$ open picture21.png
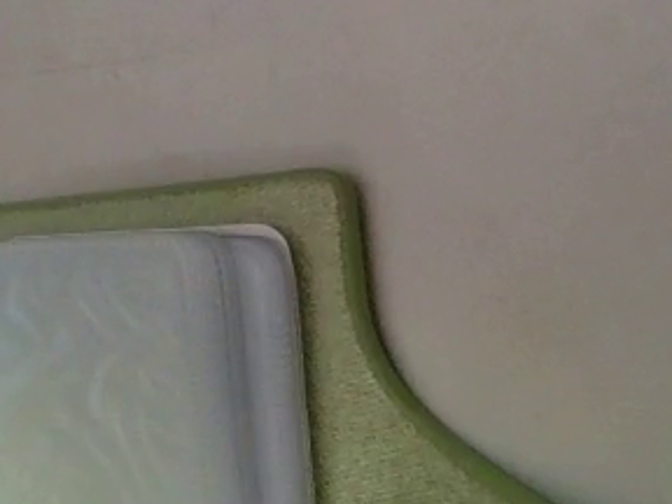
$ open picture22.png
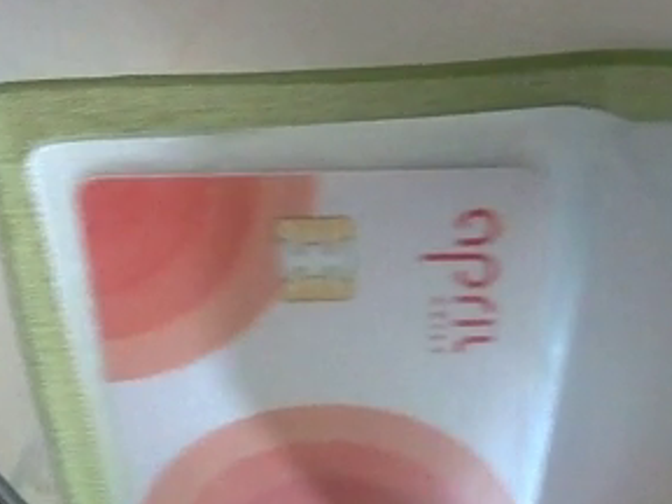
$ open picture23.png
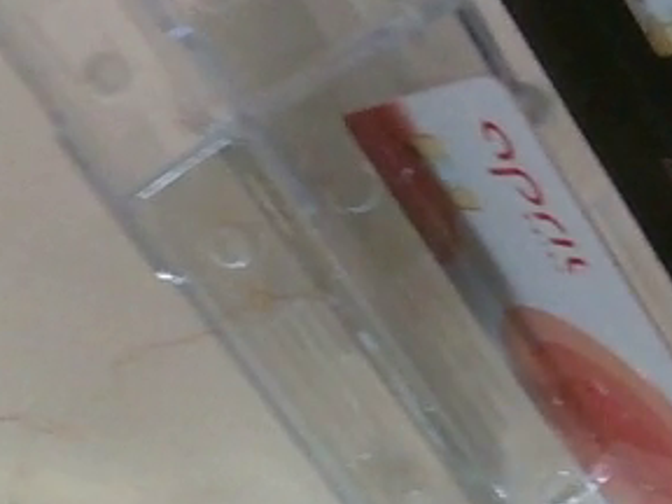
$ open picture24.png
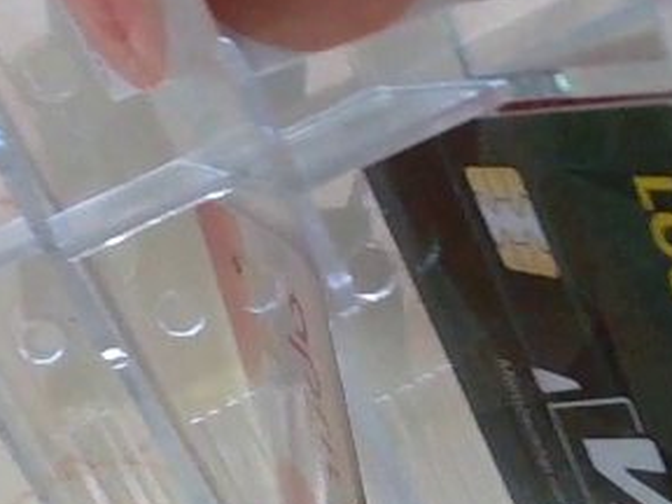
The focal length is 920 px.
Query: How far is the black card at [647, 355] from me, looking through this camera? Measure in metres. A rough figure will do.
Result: 0.08
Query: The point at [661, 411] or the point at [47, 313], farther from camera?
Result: point at [47, 313]
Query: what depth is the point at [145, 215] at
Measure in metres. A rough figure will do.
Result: 0.14
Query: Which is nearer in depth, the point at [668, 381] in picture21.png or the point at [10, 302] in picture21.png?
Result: point at [668, 381] in picture21.png
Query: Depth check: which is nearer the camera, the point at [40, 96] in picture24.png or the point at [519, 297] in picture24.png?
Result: point at [519, 297] in picture24.png
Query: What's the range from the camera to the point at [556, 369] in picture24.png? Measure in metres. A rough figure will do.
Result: 0.09
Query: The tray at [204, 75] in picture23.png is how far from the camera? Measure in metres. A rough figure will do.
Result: 0.16
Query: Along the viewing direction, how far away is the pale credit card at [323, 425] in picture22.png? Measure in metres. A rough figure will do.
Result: 0.12
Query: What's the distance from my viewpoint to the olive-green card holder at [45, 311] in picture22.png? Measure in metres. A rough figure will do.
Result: 0.11
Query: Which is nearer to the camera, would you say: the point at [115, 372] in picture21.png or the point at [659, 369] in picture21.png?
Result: point at [659, 369] in picture21.png
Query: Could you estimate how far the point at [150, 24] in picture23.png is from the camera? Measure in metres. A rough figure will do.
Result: 0.16
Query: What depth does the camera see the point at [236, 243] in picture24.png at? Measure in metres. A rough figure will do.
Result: 0.14
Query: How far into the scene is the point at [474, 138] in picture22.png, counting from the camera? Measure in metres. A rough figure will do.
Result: 0.10
